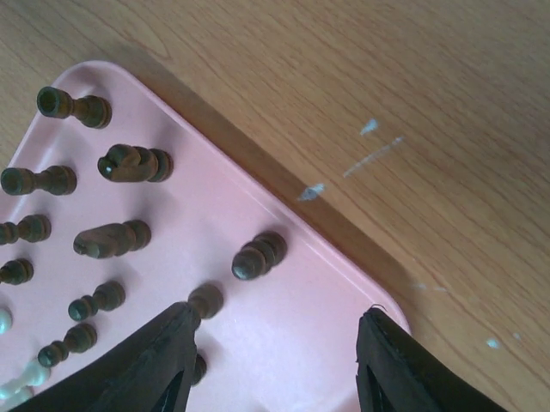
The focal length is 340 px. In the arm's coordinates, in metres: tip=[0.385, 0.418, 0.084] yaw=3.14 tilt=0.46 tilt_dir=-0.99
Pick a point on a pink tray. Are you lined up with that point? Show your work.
Pink tray: pixel (278, 347)
Spot straight below the gripper: (316, 268)
Offset right in the image ≈ -0.019 m
Offset up in the image ≈ -0.041 m
Image right, in the arm's axes = (cos(yaw), sin(yaw)) = (cos(3.14), sin(3.14)) = (-1.000, 0.002)
Image up, in the arm's axes = (-sin(yaw), cos(yaw)) = (-0.002, -1.000)
Move = offset right * image right + offset up * image up = -0.019 * (-1.000, 0.002) + (-0.041) * (-0.002, -1.000) = (0.019, 0.041) m
New position = tip + move = (0.385, 0.418) + (0.019, 0.041) = (0.404, 0.459) m
Length of the move = sqrt(0.019^2 + 0.041^2) = 0.045 m
Lined up (within 0.02 m)? 0.045 >= 0.02, so no
